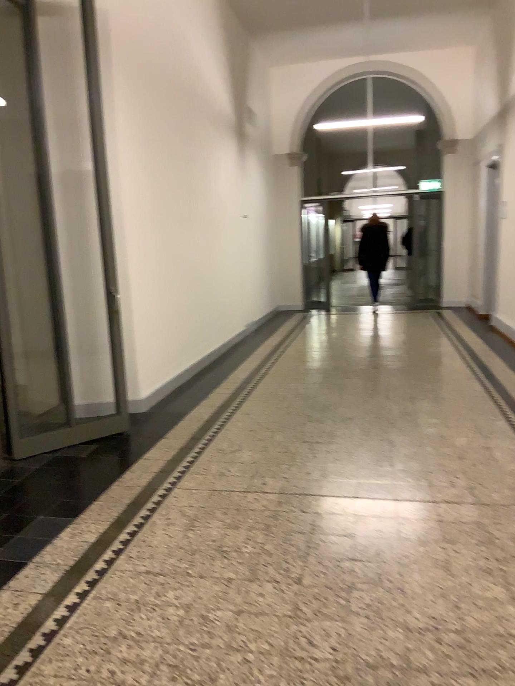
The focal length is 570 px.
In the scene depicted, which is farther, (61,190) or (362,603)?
(61,190)

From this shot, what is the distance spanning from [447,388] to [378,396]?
63 cm

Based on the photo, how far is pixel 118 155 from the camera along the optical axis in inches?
173

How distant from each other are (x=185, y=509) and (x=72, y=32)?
352 centimetres

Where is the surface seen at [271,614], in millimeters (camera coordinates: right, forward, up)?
(54, 2105, -1027)

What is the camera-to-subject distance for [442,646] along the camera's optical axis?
1.92 meters

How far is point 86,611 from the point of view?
2203 millimetres

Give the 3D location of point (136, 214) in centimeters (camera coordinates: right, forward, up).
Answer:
(-94, 447, 95)

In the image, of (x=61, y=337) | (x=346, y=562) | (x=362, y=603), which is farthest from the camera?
(x=61, y=337)

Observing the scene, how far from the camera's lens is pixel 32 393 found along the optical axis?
4.62 metres

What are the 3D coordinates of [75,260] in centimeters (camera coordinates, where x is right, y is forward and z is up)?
(-143, 451, 60)

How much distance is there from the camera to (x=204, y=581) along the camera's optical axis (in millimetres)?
2328

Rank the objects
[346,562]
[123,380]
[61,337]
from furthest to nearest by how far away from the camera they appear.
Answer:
[61,337] → [123,380] → [346,562]

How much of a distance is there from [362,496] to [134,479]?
1297 mm

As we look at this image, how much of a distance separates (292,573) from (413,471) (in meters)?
1.28

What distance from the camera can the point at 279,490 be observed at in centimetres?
314

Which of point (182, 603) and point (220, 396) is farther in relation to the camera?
point (220, 396)

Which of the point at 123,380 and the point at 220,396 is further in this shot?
the point at 220,396

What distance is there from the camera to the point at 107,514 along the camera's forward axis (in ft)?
9.50

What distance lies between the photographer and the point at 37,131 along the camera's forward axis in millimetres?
4316

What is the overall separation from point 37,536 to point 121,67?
11.3ft

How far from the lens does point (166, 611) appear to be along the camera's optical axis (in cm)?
216

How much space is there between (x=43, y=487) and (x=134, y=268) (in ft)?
6.11
